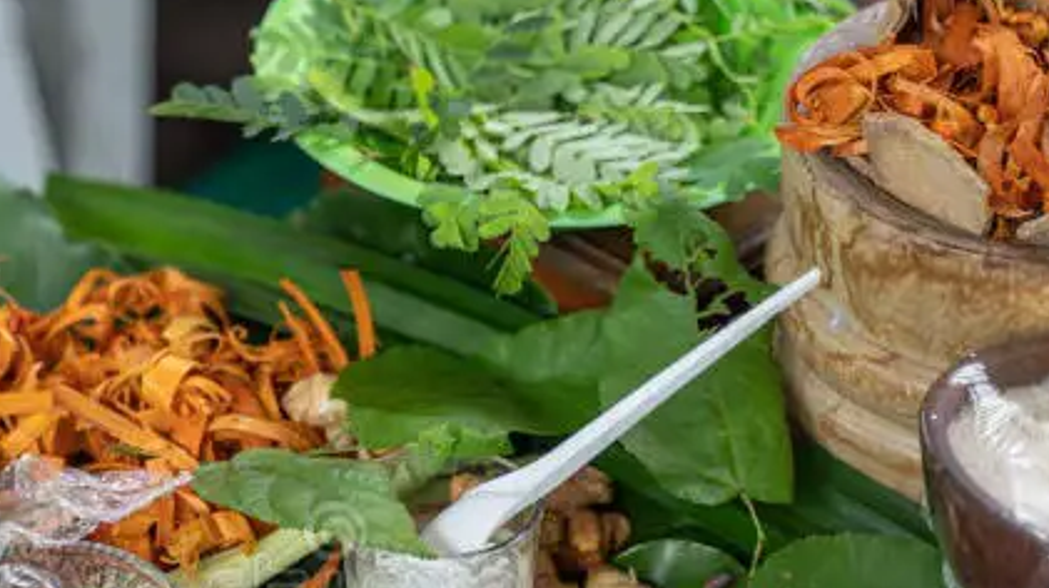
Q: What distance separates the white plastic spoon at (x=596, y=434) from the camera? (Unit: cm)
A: The white plastic spoon at (x=596, y=434) appears at a camera distance of 96.0 cm.
